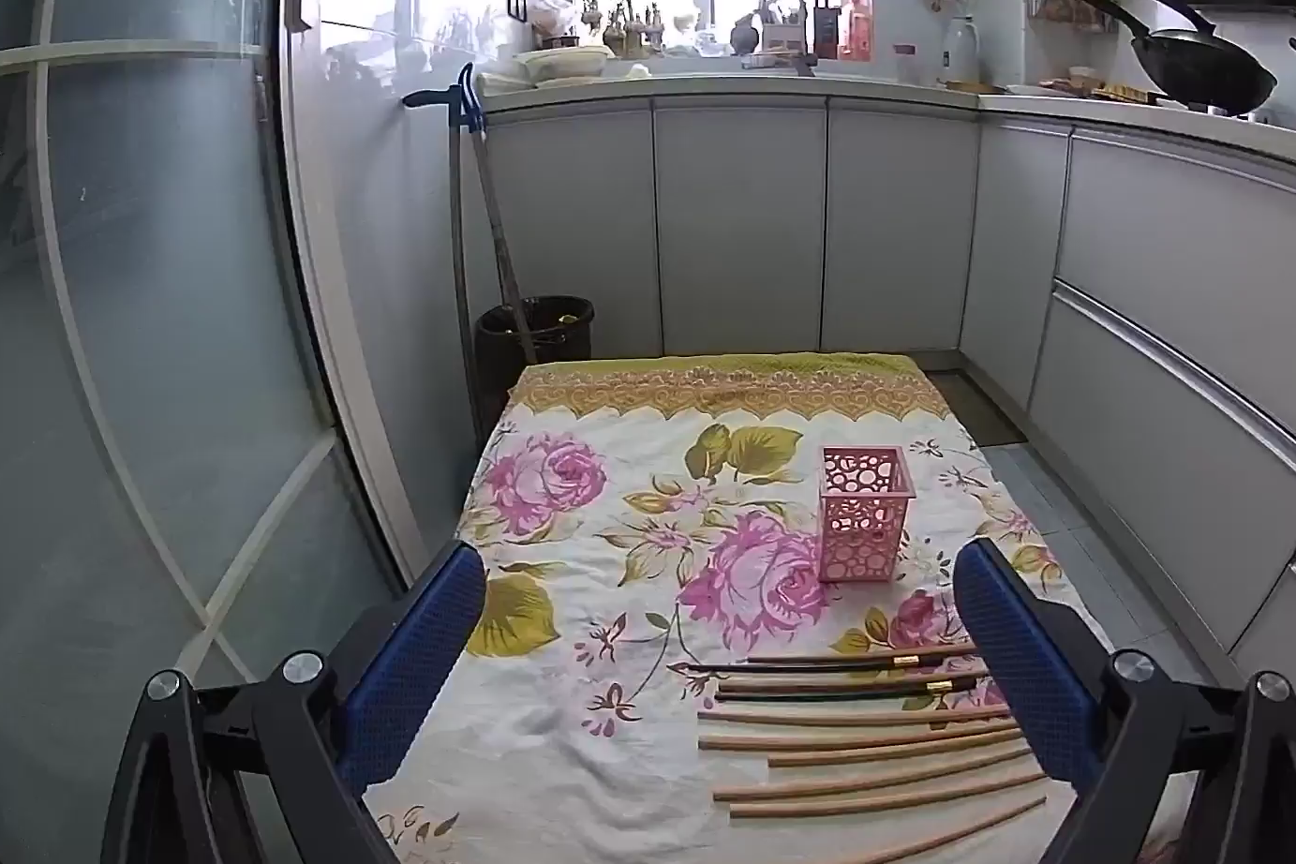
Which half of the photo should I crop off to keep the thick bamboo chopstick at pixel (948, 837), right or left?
left

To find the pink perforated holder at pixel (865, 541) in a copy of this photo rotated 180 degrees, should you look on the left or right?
left

